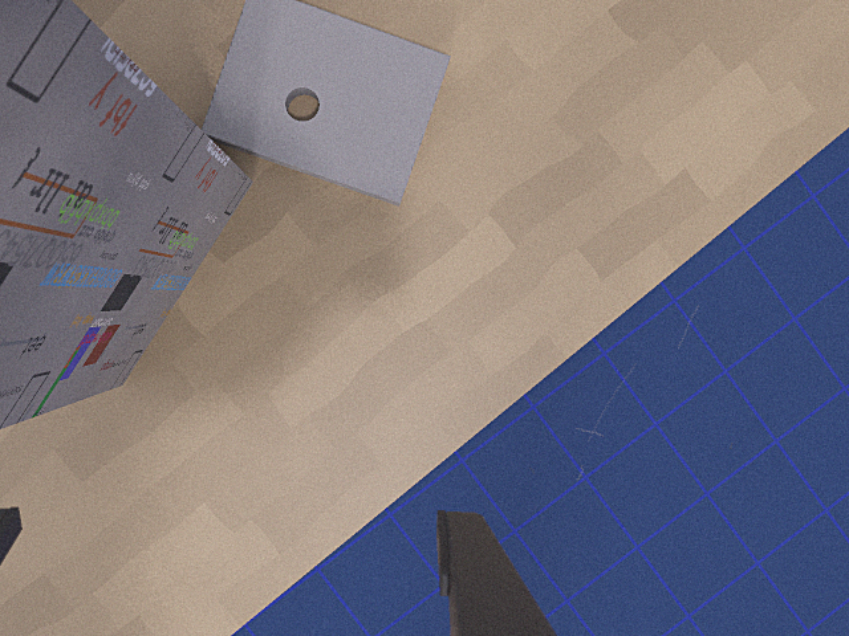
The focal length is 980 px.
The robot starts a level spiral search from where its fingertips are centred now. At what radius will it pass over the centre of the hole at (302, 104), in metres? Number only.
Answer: 0.103
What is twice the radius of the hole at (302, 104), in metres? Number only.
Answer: 0.012
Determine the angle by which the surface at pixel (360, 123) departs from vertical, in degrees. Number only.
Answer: 90
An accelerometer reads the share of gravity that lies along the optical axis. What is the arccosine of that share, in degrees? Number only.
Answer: 3
